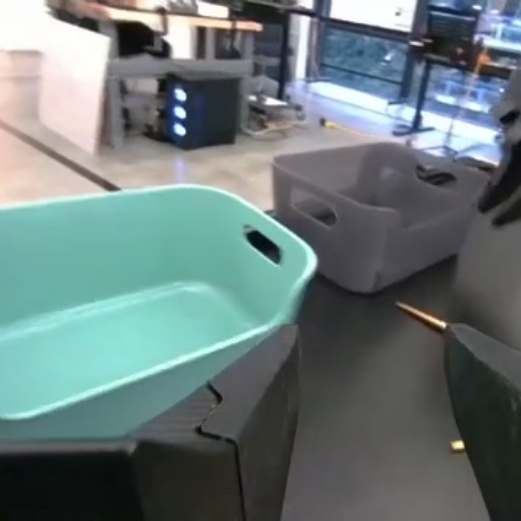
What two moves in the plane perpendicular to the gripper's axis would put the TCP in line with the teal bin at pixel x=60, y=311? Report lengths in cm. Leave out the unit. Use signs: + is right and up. -19, -8
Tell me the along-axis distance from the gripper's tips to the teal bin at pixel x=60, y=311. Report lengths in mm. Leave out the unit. 178
